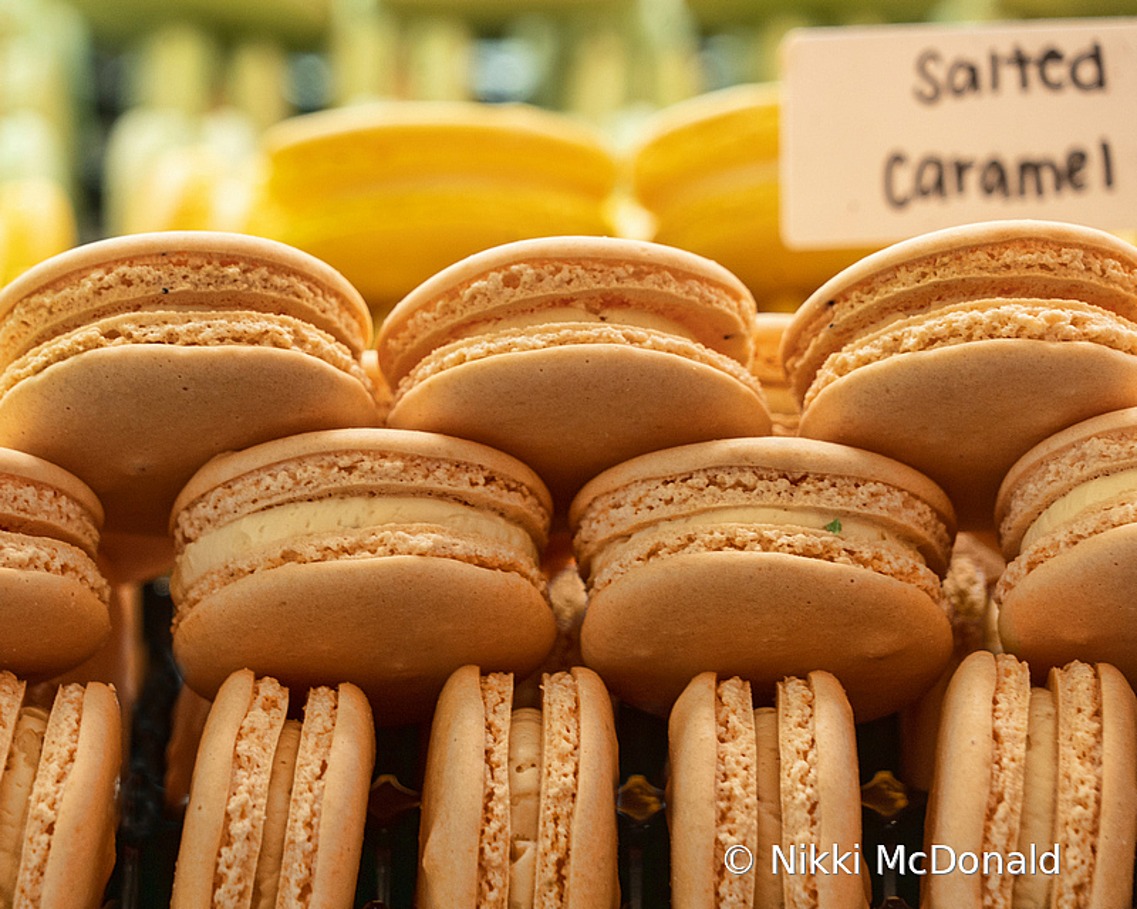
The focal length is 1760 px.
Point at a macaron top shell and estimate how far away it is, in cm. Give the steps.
Pixel: (570, 297)
Edge pixels: (391, 311), (744, 286)
Size in the image = sqrt((744 - 391)^2 + (311 - 286)^2) = 354 px
Real size ≈ 4.3 cm
Distance from the camera = focal length * real size / size in the image = 1760 * 4.3 / 354 = 21.4 cm
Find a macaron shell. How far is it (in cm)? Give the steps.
Pixel: (367, 627)
Edge pixels: (174, 635), (552, 621)
Size in the image = sqrt((552 - 174)^2 + (635 - 621)^2) = 378 px
Real size ≈ 4.5 cm
Distance from the camera = focal length * real size / size in the image = 1760 * 4.5 / 378 = 21.0 cm
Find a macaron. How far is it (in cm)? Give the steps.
Pixel: (576, 354)
Edge pixels: (380, 354), (749, 354)
Size in the image = 749 - 380 = 369 px
Real size ≈ 4.5 cm
Distance from the camera = focal length * real size / size in the image = 1760 * 4.5 / 369 = 21.5 cm
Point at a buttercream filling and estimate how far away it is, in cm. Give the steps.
Pixel: (338, 524)
Edge pixels: (182, 550), (523, 530)
Size in the image = sqrt((523 - 182)^2 + (550 - 530)^2) = 342 px
Real size ≈ 4.1 cm
Distance from the camera = focal length * real size / size in the image = 1760 * 4.1 / 342 = 21.1 cm
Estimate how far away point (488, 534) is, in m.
0.213
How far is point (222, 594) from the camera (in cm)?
20.7
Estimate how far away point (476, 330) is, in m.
0.217
